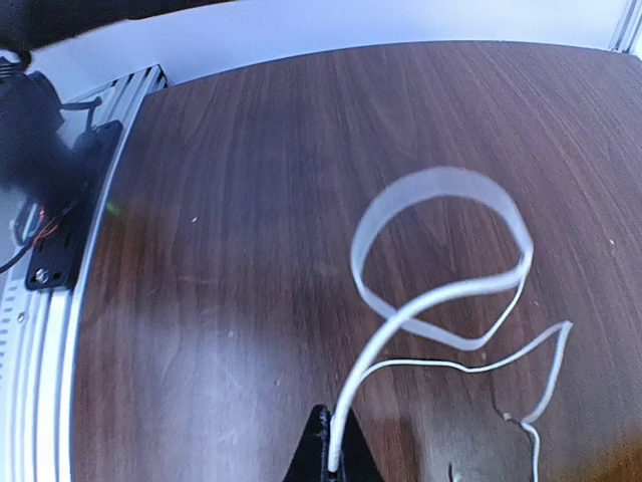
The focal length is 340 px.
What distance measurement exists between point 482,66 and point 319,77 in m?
0.171

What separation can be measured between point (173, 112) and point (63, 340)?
0.244m

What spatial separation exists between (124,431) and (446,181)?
280mm

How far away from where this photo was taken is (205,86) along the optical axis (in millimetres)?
332

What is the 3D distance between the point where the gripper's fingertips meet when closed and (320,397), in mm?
88

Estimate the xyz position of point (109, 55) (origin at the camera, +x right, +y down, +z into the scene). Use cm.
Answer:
(-29.6, -25.1, 35.5)

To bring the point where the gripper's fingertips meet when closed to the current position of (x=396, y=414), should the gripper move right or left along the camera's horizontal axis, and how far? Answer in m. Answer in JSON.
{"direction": "right", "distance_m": 0.036}

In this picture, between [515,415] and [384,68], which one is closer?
[515,415]

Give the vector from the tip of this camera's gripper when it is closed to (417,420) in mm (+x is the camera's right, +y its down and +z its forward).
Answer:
(48, 43, 69)

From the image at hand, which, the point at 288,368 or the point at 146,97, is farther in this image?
the point at 146,97

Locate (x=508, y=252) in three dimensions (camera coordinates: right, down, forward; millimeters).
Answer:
(118, 9, 200)

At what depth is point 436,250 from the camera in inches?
8.17

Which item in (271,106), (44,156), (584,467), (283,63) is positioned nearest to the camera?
(584,467)

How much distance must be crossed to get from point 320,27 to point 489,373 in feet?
1.296

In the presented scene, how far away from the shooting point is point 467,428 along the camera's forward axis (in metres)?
0.154

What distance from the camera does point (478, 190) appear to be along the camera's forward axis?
0.226 meters

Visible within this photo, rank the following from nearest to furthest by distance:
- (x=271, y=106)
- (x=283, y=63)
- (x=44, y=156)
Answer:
(x=44, y=156) → (x=271, y=106) → (x=283, y=63)

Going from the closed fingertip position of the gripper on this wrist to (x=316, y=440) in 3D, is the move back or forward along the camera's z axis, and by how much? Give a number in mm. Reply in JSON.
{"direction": "back", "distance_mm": 21}

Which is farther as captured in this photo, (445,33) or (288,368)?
(445,33)

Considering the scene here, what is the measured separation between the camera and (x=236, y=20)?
0.345 meters

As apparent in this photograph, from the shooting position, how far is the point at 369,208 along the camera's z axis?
22.9 centimetres

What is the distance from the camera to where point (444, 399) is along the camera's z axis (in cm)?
16.4

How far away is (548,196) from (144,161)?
34.7 cm

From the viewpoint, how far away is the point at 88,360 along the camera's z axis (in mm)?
195

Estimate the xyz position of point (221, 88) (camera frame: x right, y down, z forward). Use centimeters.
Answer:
(-11.1, -15.8, 32.5)

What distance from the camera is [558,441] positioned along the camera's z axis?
0.139 m

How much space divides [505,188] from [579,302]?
9.8cm
